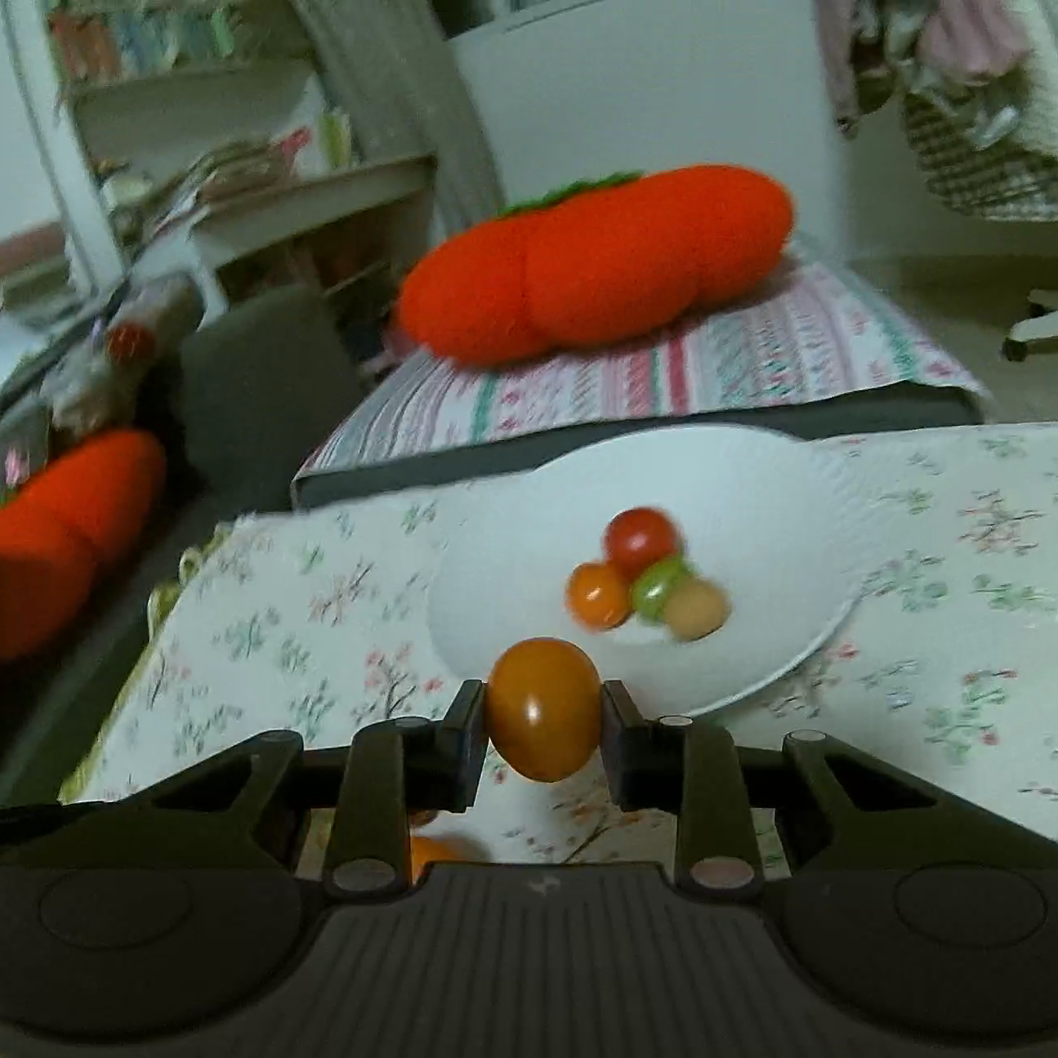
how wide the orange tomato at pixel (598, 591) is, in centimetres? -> about 2.9 centimetres
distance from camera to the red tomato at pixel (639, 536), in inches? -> about 11.3 inches
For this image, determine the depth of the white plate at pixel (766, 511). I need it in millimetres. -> about 291 millimetres
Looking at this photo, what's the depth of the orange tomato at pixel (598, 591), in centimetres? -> about 27.6 centimetres
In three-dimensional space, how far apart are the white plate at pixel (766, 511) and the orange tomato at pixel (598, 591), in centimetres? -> about 9.6 centimetres
